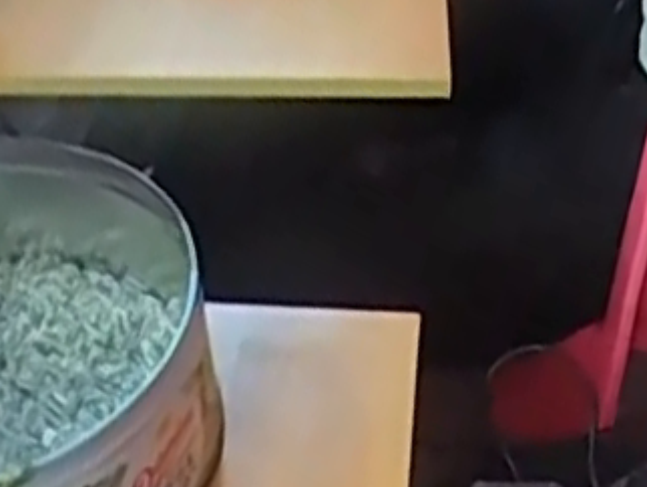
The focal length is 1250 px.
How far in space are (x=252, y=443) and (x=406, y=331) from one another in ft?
0.282

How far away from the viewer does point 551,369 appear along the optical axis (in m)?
0.724

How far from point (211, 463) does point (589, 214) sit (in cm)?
47.4

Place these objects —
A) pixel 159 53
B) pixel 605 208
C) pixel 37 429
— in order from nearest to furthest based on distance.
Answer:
pixel 37 429 < pixel 159 53 < pixel 605 208

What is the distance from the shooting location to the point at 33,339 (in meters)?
0.507

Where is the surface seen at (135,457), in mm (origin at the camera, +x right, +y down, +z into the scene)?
(-61, 69, 408)

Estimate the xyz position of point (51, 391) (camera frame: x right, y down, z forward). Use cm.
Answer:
(-10.4, 5.7, 48.3)

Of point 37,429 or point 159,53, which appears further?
point 159,53

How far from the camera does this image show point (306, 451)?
1.598 feet

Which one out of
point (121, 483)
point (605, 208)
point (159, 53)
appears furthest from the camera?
point (605, 208)

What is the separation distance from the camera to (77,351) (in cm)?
50.2

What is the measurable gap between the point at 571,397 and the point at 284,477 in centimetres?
30.0

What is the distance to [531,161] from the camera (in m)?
0.896

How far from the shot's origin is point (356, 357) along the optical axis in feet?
1.705

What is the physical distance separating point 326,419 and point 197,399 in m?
0.075

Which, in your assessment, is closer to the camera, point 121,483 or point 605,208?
point 121,483

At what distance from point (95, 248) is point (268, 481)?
146 mm

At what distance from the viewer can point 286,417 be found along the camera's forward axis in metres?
0.497

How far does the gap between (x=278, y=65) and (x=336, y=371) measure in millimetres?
303

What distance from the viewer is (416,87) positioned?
0.714 meters

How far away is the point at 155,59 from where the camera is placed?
785 millimetres

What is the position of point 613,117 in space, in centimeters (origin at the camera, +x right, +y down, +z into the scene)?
(20.9, -9.1, 89.9)
